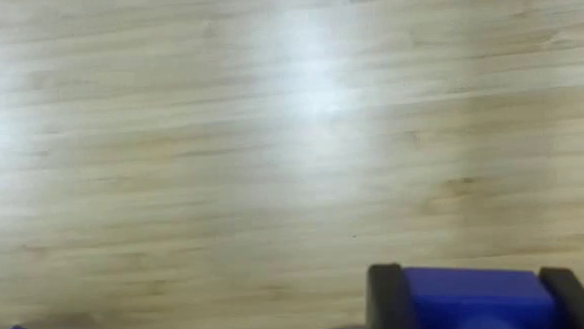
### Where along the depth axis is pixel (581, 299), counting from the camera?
Approximately 14 centimetres.

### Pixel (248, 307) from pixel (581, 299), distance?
Approximately 23 centimetres.

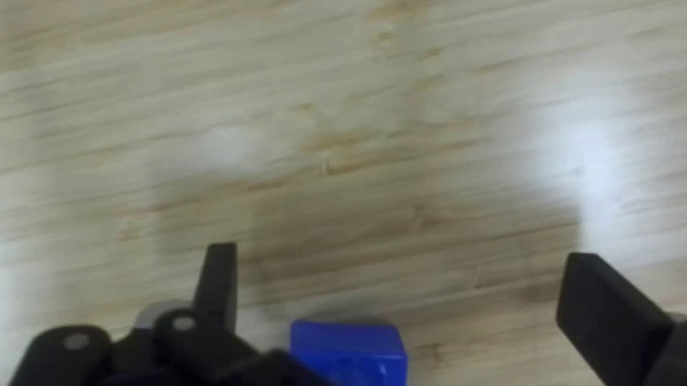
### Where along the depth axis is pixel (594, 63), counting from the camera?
Approximately 16 centimetres.

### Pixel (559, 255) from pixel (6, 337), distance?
Approximately 16 centimetres.

